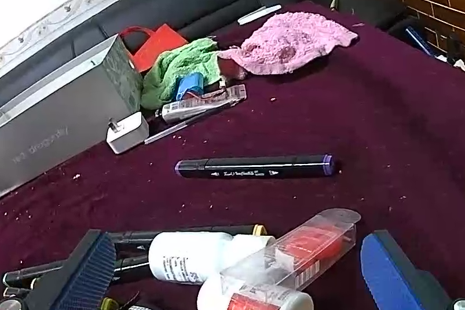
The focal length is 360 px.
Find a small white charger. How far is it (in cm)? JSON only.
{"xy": [126, 133], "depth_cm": 40.6}
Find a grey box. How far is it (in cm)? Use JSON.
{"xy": [62, 115], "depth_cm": 43.0}
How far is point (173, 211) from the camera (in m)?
0.293
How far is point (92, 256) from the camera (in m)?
0.096
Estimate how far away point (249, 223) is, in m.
0.248
